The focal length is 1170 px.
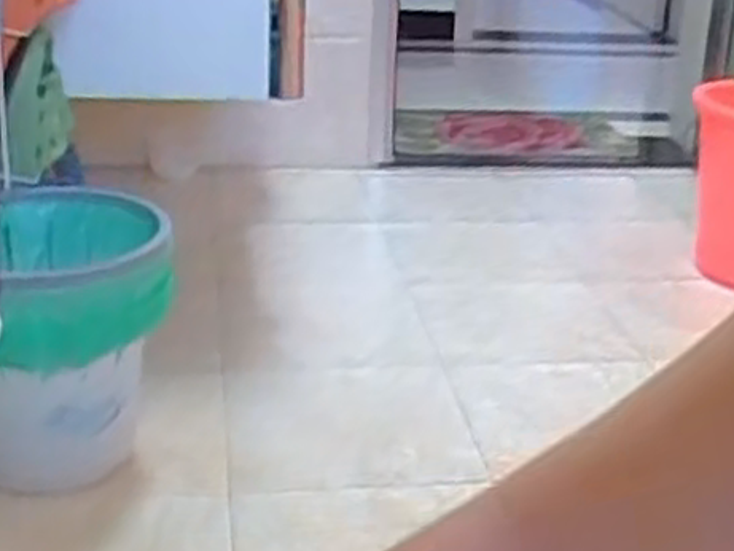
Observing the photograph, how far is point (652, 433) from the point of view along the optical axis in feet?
1.11

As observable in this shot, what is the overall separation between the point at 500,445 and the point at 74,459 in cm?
50.6

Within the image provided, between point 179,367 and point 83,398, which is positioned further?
point 179,367

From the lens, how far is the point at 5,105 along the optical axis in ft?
4.22

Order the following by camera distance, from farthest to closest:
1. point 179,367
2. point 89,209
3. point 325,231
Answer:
point 325,231
point 179,367
point 89,209

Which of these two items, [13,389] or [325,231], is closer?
[13,389]

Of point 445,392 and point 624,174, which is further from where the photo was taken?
point 624,174

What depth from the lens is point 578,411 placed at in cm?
149.9

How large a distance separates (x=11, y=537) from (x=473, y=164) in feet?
4.62

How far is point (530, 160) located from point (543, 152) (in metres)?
0.06

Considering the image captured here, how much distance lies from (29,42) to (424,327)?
0.68m

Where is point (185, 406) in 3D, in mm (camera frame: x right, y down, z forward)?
(-210, 153, 1374)

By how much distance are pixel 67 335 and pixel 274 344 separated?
43.0 cm

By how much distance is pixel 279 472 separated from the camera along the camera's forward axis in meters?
1.30

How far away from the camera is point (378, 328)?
164.6cm

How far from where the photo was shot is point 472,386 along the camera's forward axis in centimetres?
154.9

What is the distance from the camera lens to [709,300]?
5.941ft

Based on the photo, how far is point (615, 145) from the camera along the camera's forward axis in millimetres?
2557

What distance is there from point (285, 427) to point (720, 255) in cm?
84.5

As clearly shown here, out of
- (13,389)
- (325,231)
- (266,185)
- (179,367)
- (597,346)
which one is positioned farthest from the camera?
(266,185)

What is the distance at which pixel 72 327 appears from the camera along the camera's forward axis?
115.3 cm

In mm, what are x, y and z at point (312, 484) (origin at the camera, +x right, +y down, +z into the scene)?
(-59, 232, 1297)

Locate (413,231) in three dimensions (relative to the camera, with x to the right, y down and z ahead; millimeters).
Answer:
(81, -75, 2014)
